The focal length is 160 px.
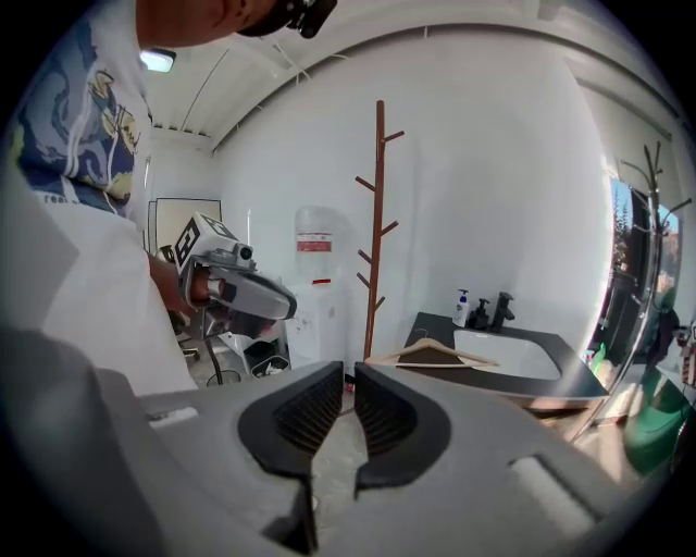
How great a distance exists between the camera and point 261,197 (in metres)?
1.413

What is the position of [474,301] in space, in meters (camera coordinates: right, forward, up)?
(0.617, 0.689, -0.111)

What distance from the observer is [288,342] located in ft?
3.356

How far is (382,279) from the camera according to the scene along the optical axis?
927 millimetres

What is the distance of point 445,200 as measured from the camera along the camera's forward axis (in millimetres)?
685

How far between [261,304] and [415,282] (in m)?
0.810

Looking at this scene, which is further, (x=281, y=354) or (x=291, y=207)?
(x=281, y=354)

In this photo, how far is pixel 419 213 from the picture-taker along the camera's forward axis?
763 mm

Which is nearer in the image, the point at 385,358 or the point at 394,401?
the point at 394,401

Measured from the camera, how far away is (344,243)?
3.340ft

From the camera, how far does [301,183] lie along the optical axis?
111.9cm

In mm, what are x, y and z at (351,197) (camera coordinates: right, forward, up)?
(16, 936, 498)

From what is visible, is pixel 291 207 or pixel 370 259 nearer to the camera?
pixel 370 259

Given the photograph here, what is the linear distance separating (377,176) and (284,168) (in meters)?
1.081

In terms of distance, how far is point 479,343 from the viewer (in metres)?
0.542

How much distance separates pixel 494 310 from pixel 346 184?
1082 millimetres

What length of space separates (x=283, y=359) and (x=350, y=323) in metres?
0.666
